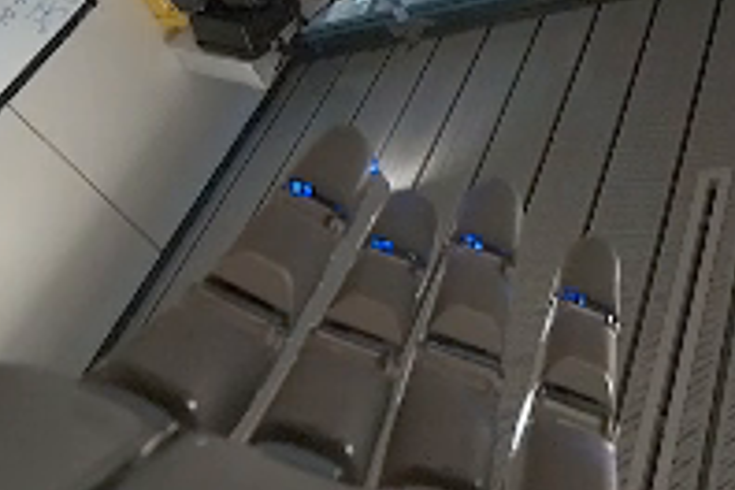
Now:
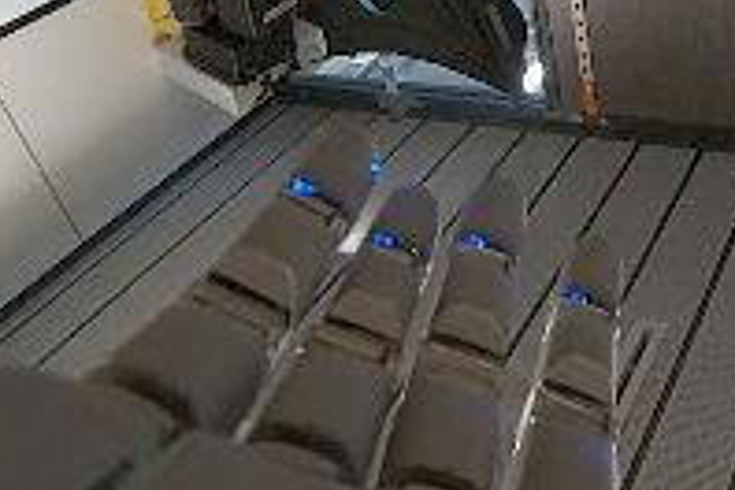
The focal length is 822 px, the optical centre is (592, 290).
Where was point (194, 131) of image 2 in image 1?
[230, 115]
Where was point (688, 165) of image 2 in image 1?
out of view
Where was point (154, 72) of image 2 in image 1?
[174, 69]
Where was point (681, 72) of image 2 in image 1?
out of view
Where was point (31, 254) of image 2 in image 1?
[120, 276]
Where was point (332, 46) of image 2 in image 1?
out of view
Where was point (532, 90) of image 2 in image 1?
out of view
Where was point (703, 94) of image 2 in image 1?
out of view
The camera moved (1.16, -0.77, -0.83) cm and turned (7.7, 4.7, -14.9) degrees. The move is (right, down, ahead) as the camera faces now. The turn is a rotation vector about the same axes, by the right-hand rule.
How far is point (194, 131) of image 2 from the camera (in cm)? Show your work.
In image 1: (230, 115)
Lens distortion: small, but non-square pixels can throw off triangulation
Estimated depth ~ 255.3 cm
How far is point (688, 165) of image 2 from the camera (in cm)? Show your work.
In image 1: out of view, so can't triangulate
Estimated depth ~ 236.2 cm
